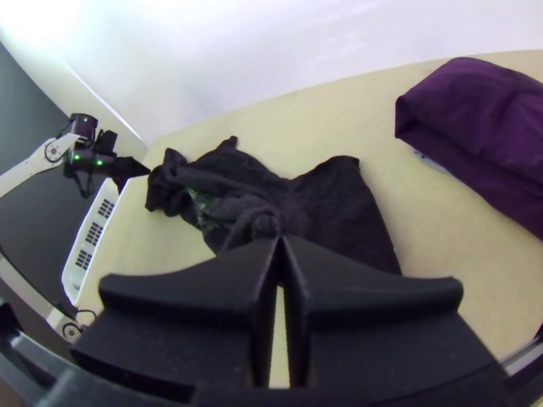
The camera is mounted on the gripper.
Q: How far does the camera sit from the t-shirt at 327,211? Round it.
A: I'd say 31 centimeters.
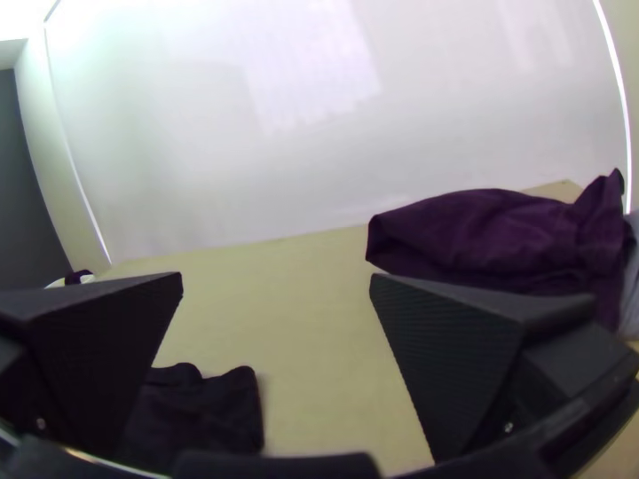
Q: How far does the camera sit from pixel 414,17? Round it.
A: I'd say 49 centimeters.
